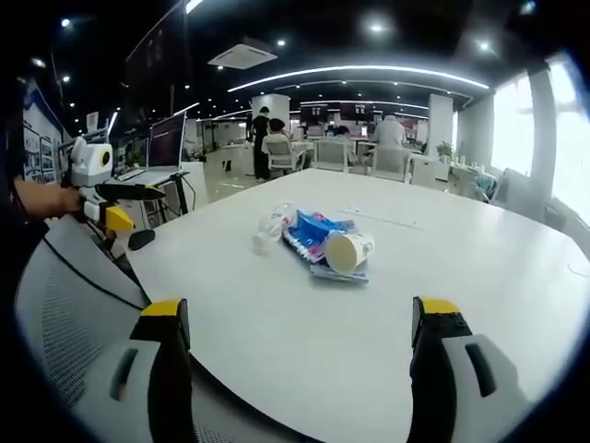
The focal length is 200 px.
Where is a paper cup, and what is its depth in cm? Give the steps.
Position in the image: (347, 249)
Opposite edges: (349, 233), (349, 273)
Span in pixels = 273 - 233 = 40 px
True span ≈ 6.8 cm
Distance from the camera = focal length * true span / span in pixels = 200 * 6.8 / 40 = 34.0 cm
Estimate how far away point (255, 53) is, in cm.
234.2
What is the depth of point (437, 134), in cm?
396.2
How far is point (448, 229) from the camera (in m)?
0.501
